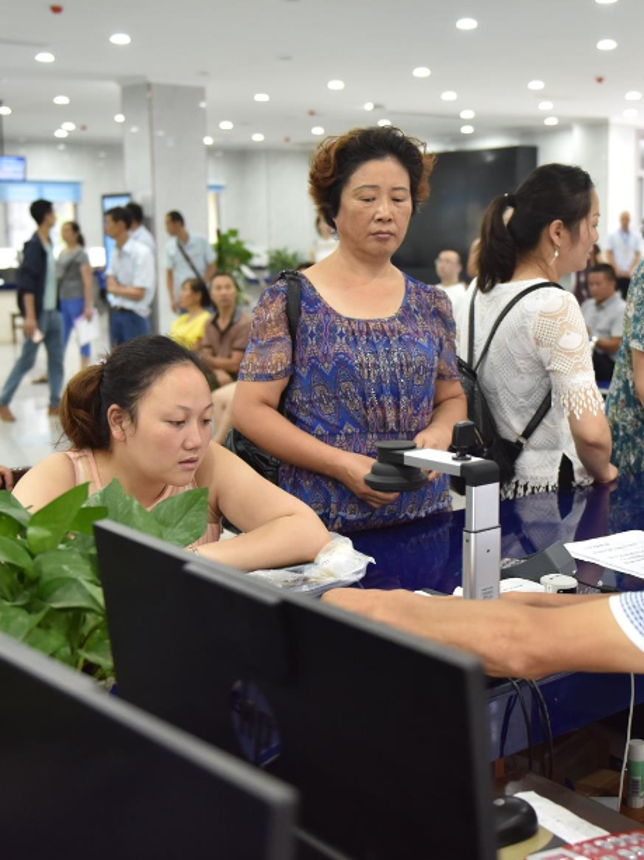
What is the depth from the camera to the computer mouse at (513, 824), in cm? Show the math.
Edge pixels: (509, 795), (509, 846)
Real size across the line of sight ≈ 5.6 cm
Size in the image = 846 - 795 = 51 px
Focal length ≈ 1100 px
Distance = focal length · real size / size in the image = 1100 · 5.6 / 51 = 120.8 cm
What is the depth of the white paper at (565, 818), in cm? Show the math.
Edge pixels: (514, 793), (595, 838)
Real size across the line of sight ≈ 10.7 cm
Size in the image = √((595 - 514)² + (838 - 793)²) = 93 px
Distance = focal length · real size / size in the image = 1100 · 10.7 / 93 = 126.6 cm
